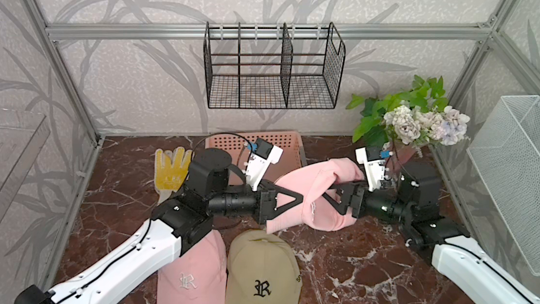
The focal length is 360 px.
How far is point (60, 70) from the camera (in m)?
1.027
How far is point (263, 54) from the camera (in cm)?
104.0
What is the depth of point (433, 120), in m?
0.872
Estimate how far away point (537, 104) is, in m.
0.795
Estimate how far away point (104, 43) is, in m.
1.002
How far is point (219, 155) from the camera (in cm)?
59.4
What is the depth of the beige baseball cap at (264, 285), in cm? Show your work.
Edge pixels: (225, 285), (302, 285)
Physical size ≈ 18.7 cm
Size in the image = 302 - 225 = 77 px
Depth = focal length · physical size / size in the image = 360 · 18.7 / 77 = 87.4 cm
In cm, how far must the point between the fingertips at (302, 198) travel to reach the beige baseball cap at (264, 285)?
26.8
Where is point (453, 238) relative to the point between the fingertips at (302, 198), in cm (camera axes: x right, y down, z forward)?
22.9, 5.7, -10.6
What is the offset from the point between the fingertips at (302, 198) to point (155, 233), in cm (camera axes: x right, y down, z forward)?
-24.3, 4.0, -15.2
